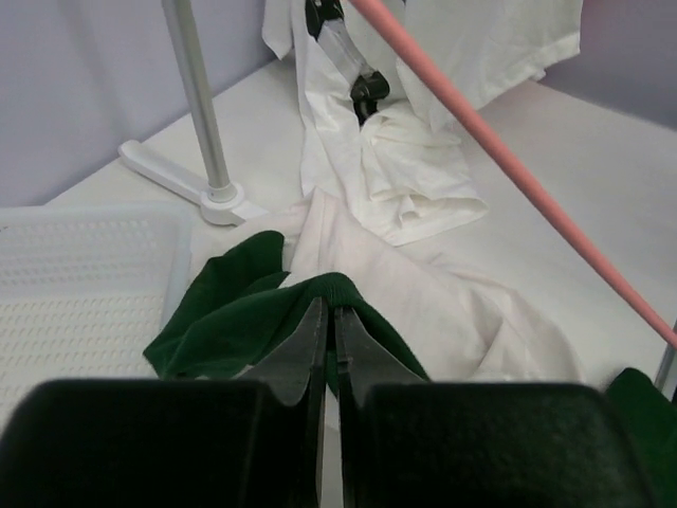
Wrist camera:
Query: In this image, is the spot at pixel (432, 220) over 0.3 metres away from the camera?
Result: Yes.
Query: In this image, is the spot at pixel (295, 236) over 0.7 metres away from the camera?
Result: No.
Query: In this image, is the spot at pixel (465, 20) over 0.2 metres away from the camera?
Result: Yes.
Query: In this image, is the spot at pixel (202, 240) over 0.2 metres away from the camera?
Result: Yes.
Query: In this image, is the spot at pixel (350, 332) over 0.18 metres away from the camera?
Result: No.
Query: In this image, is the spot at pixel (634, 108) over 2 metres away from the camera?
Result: No.
